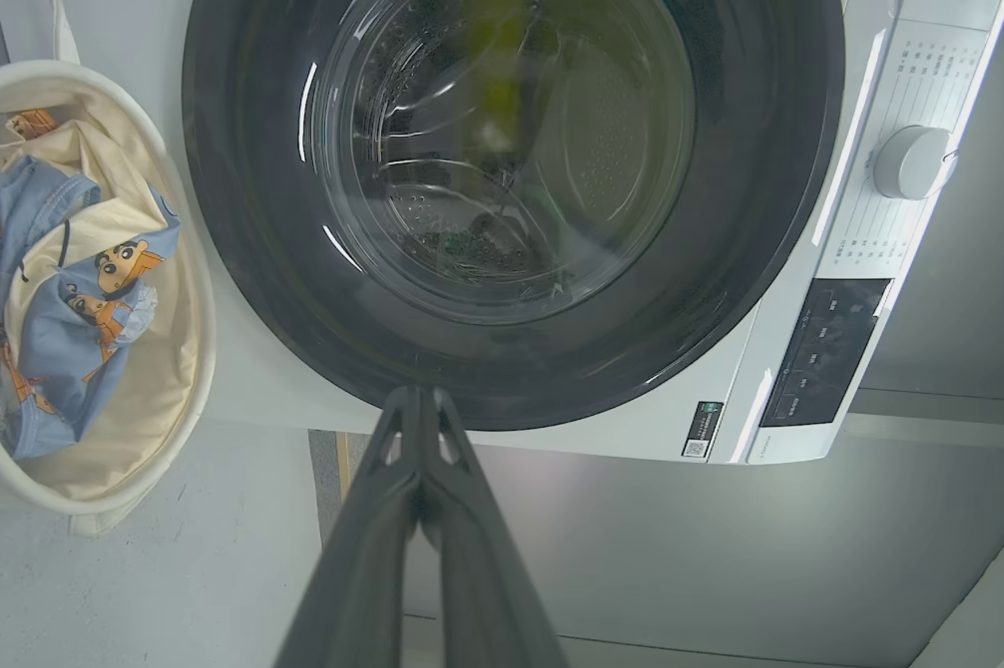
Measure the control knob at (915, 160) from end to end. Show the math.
Real span ~ 5.5 cm
Opposite edges: (910, 199), (920, 126)
Apparent span = sqrt((920 - 910)**2 + (199 - 126)**2) = 74 px
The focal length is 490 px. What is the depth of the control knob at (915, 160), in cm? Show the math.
Distance from the camera = focal length * real span / apparent span = 490 * 5.5 / 74 = 36.4 cm
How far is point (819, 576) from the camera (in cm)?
149.6
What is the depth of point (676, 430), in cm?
47.9
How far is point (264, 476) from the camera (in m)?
1.076
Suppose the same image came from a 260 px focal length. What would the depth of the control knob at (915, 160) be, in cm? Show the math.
Distance from the camera = focal length * real span / apparent span = 260 * 5.5 / 74 = 19.3 cm
